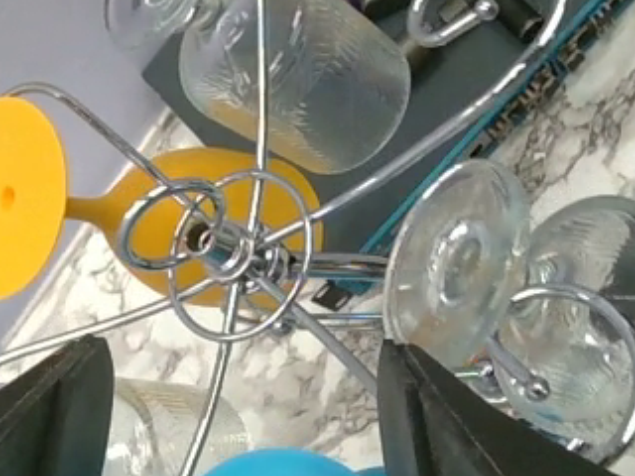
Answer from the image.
Question: What distance is pixel column 74, row 330 from the camera at?
a: 175.5 centimetres
b: 111.2 centimetres
c: 70.5 centimetres
d: 277.0 centimetres
Answer: c: 70.5 centimetres

Question: what is distance of pixel column 540, row 203 to the camera
a: 54.0 centimetres
b: 110.3 centimetres
c: 459.7 centimetres
d: 225.2 centimetres
Answer: a: 54.0 centimetres

Question: Distance from camera: which is greater, pixel column 52, row 290 or pixel column 332, row 70?
a: pixel column 52, row 290
b: pixel column 332, row 70
Answer: a: pixel column 52, row 290

Question: Is pixel column 368, row 441 nearer the camera than pixel column 26, row 159 is?
a: No
b: Yes
Answer: a: No

Question: What distance separates pixel column 507, row 242 from the camera?
a: 17.8 centimetres
b: 4.9 centimetres
c: 34.0 centimetres
d: 9.3 centimetres
Answer: a: 17.8 centimetres

